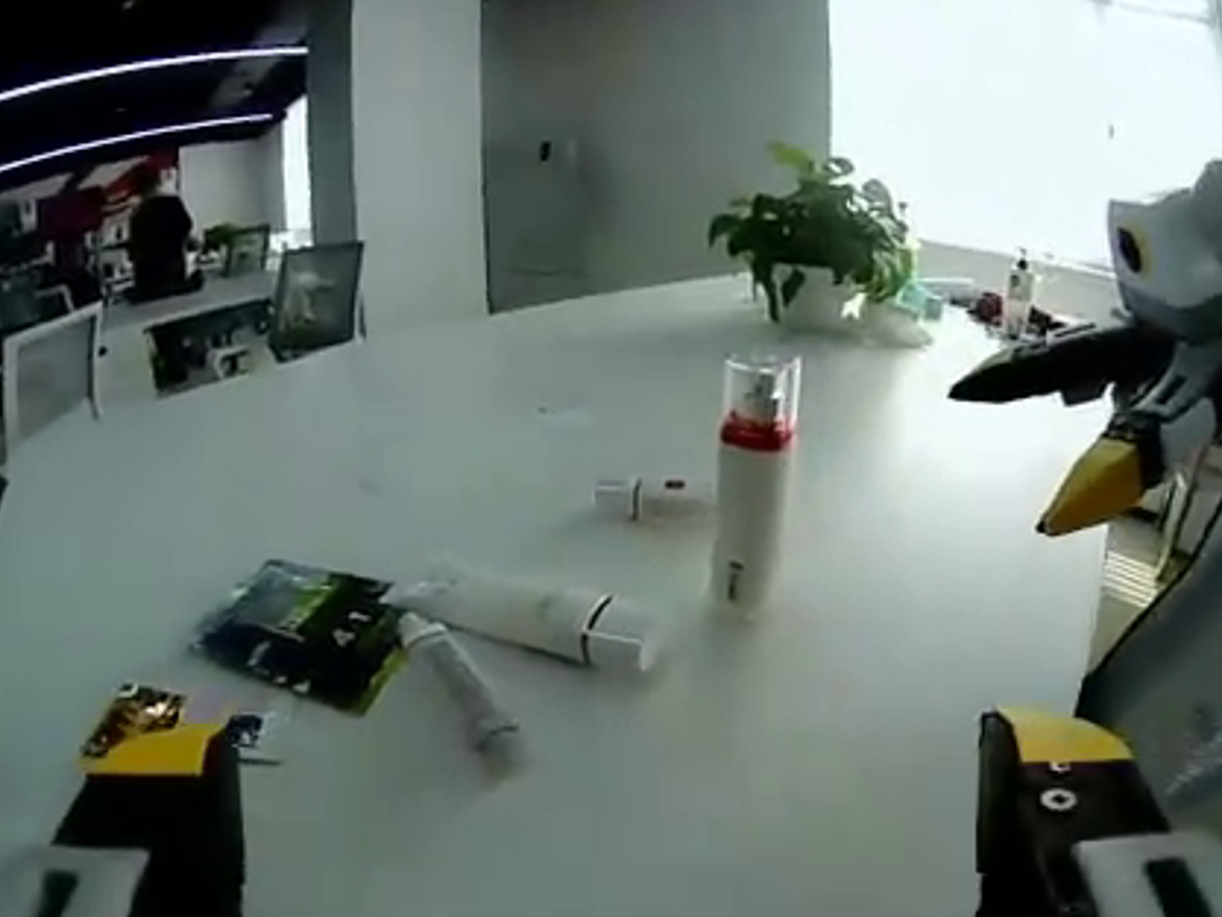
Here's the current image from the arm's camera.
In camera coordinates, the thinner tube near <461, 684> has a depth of 288 millimetres.
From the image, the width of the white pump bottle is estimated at 40 millimetres.
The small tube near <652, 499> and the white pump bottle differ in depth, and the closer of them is the white pump bottle.
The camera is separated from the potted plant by 1017 millimetres.
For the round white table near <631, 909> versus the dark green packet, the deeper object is the dark green packet.
